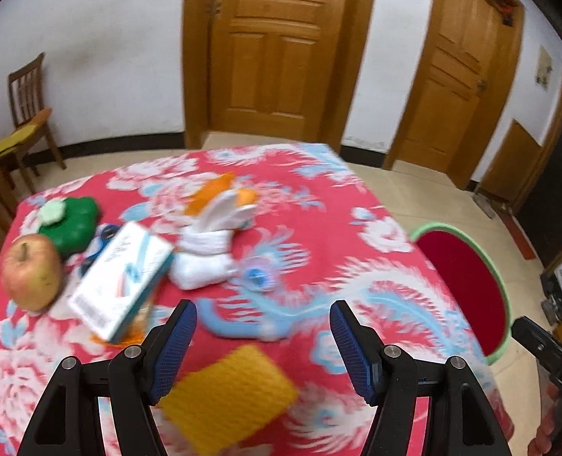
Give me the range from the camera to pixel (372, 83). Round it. roughly 114 centimetres
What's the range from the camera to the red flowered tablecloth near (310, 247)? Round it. roughly 24 centimetres
